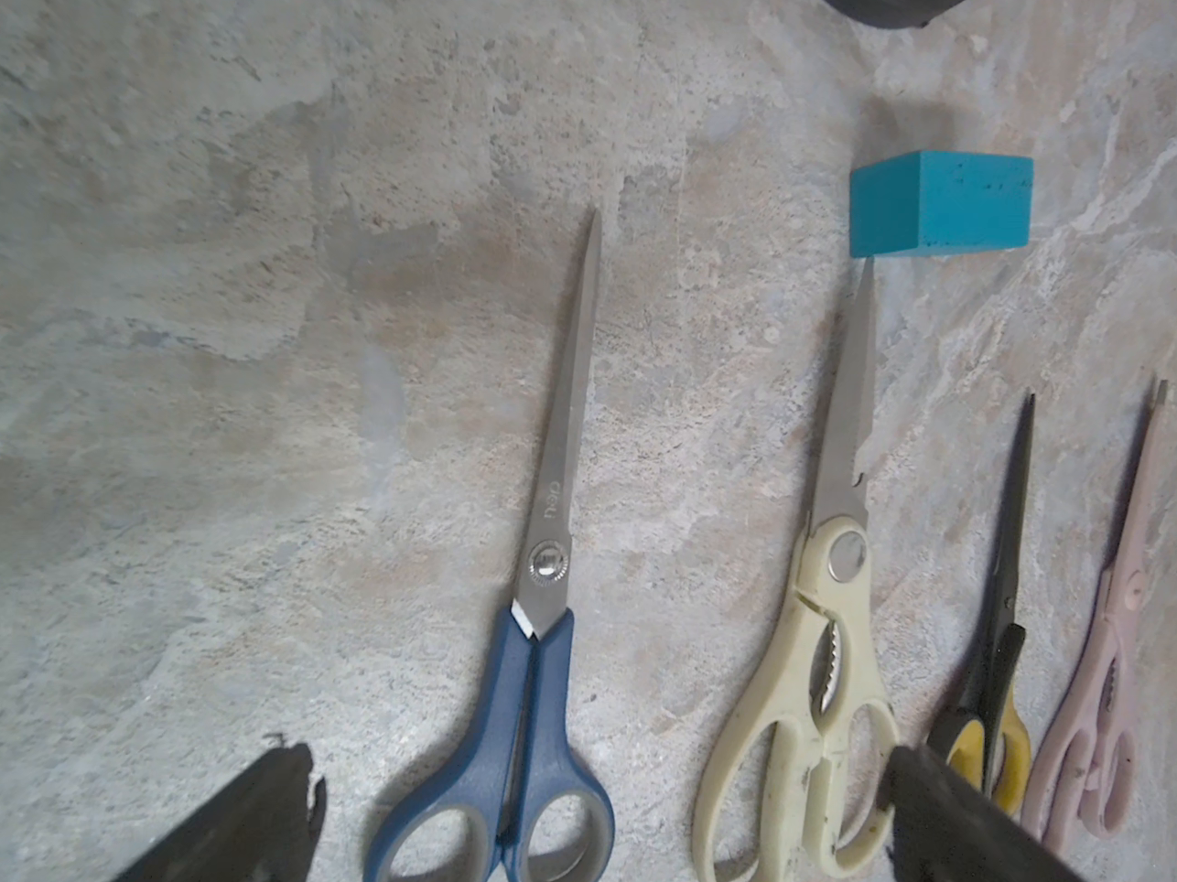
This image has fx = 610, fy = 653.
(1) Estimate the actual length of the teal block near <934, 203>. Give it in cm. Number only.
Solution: 5.4
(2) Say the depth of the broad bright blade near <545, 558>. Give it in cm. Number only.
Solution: 15.5
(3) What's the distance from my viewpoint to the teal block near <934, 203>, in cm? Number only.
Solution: 16.9
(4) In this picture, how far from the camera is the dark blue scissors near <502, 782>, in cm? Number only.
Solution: 15.3
